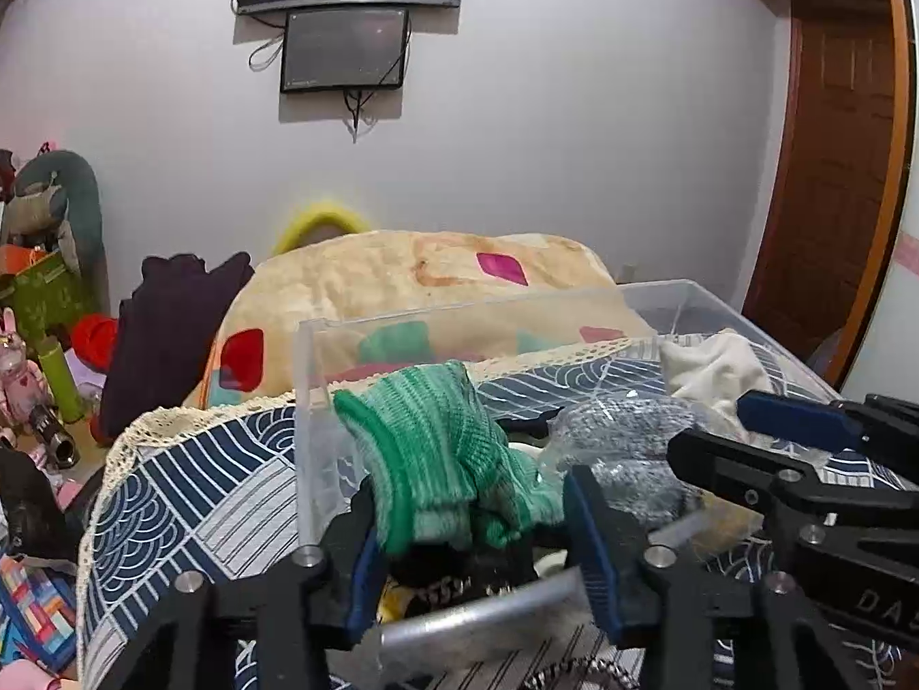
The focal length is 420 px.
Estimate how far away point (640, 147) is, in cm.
150.4
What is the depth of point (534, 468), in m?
0.15
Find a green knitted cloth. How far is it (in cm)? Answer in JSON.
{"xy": [449, 479], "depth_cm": 10.8}
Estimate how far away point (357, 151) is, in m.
1.24
